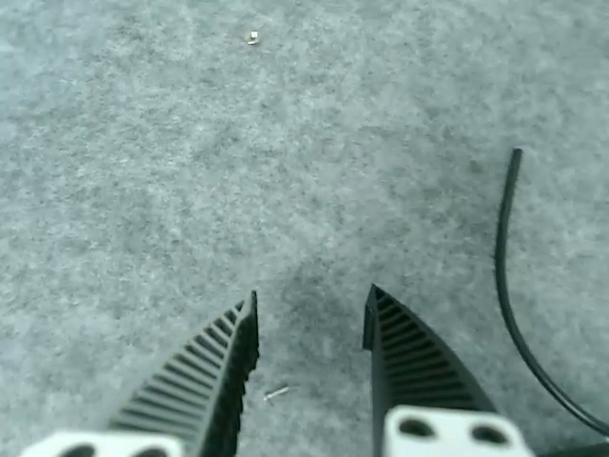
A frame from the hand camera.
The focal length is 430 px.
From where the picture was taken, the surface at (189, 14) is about 17 centimeters away.
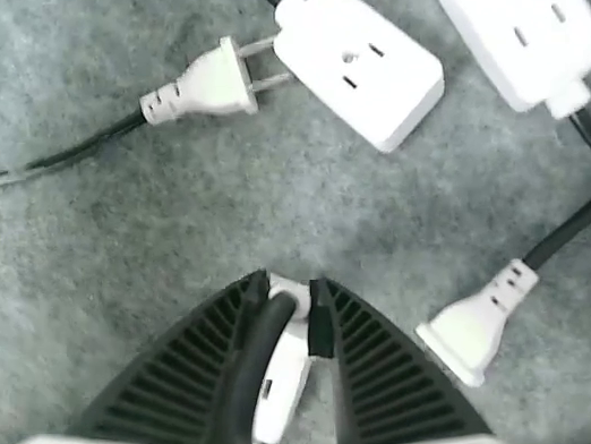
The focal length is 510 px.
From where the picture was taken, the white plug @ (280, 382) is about 17 centimeters away.
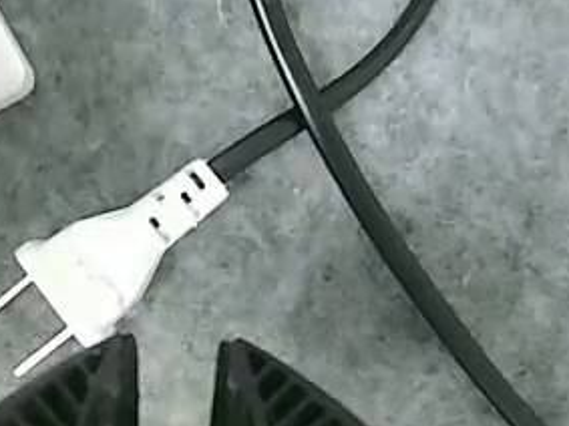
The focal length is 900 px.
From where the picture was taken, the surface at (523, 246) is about 19 centimeters away.
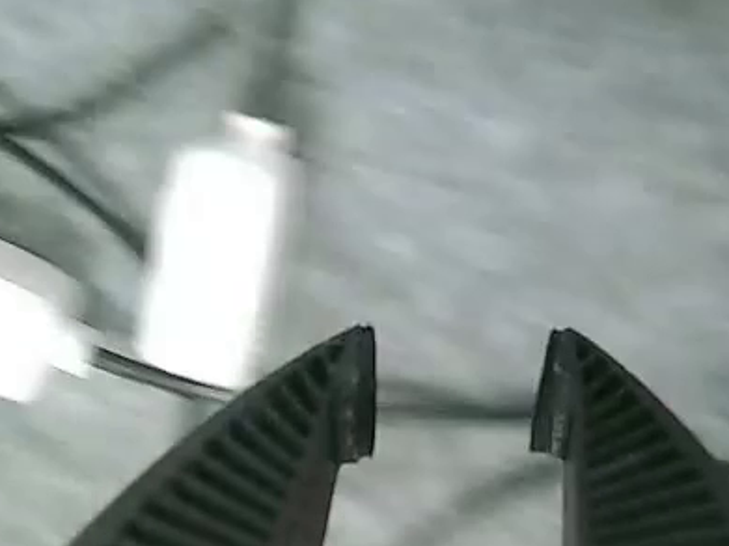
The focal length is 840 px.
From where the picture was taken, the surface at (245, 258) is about 20 centimeters away.
